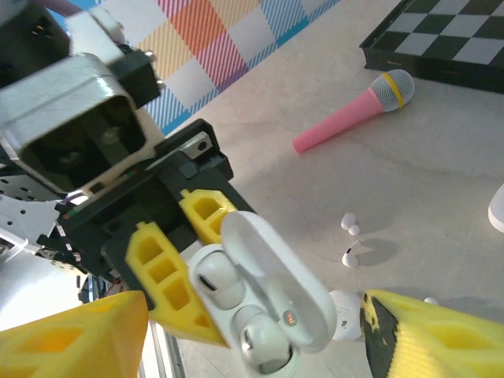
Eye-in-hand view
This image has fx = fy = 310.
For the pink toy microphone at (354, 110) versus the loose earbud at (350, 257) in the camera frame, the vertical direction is up.
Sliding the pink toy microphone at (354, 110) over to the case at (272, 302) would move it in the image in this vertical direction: down.
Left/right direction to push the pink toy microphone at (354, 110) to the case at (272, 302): left.
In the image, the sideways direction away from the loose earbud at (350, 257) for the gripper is left.
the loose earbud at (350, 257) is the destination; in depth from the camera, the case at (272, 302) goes farther
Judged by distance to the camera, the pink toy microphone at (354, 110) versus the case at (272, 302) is farther.
